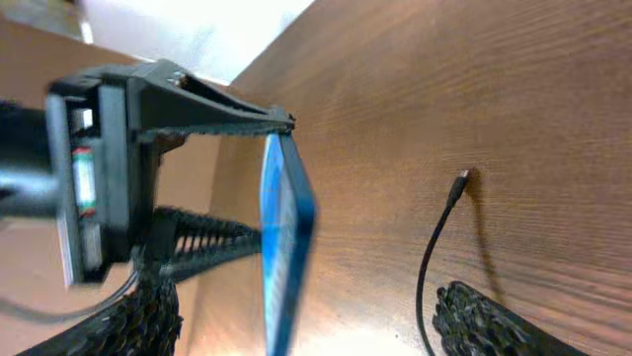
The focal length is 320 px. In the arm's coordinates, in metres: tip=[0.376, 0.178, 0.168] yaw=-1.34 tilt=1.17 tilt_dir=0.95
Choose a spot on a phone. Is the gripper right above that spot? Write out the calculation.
Phone: at (287, 237)
Going straight down, the gripper lands at: (569, 292)
Error right in the image: about -0.014 m
Error up in the image: about 0.018 m
Image right, in the arm's axes = (cos(yaw), sin(yaw)) = (cos(-1.34), sin(-1.34)) = (0.229, -0.973)
Image up, in the arm's axes = (-sin(yaw), cos(yaw)) = (0.973, 0.229)
Move = error right * image right + error up * image up = -0.014 * (0.229, -0.973) + 0.018 * (0.973, 0.229) = (0.014, 0.018) m
New position = tip + move = (0.376, 0.178) + (0.014, 0.018) = (0.390, 0.196) m
Length of the move = sqrt(0.014^2 + 0.018^2) = 0.023 m
Lined up (within 0.02 m)? 0.023 >= 0.02, so no
